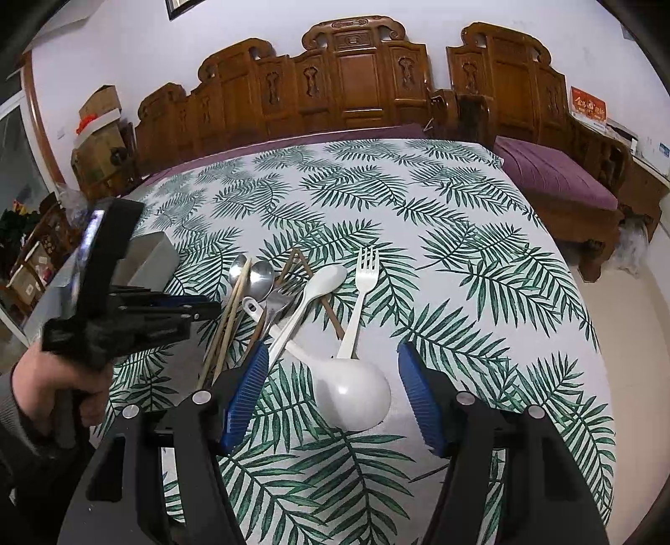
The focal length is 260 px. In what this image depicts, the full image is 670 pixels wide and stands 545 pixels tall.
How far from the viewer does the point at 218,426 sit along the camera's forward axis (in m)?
0.06

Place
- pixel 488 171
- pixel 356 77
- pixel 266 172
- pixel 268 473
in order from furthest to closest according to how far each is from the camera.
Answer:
pixel 356 77, pixel 266 172, pixel 488 171, pixel 268 473

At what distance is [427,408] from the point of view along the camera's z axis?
0.08 m

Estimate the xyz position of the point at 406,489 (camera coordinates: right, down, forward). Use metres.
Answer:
(0.051, 0.144, 0.132)

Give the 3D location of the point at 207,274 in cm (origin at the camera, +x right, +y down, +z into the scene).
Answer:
(-17.4, -1.1, 32.6)

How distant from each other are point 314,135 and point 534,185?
1.02 metres

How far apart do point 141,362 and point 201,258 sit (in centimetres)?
18.1

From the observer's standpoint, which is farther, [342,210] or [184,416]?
[342,210]

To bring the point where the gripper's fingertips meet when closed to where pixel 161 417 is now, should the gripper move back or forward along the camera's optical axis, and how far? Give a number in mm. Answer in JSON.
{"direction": "back", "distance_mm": 67}

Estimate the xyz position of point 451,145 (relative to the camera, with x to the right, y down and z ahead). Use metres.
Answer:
(0.300, -0.348, 0.539)

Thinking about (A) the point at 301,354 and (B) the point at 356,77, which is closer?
(A) the point at 301,354

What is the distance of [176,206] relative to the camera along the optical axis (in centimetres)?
54.5

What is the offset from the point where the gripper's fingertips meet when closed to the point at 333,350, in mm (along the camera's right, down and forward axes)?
(-1, 23, 93)

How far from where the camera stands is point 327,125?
115.6 cm

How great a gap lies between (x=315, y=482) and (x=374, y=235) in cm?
27.8

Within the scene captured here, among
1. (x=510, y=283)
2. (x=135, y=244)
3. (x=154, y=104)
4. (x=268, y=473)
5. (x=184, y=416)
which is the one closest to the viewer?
(x=184, y=416)

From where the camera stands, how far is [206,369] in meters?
0.22

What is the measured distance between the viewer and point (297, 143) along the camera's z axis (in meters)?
1.08

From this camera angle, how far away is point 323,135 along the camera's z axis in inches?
43.27

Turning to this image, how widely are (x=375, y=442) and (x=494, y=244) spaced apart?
0.27 meters

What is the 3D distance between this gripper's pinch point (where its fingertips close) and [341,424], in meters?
0.08

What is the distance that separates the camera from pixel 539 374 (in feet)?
0.54

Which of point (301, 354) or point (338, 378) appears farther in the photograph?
point (301, 354)

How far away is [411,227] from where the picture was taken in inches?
12.73

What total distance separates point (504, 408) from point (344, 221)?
0.977 ft

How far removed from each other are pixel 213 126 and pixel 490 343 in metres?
1.73

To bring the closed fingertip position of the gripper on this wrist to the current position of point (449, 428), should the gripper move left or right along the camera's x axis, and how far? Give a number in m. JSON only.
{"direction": "right", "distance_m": 0.033}
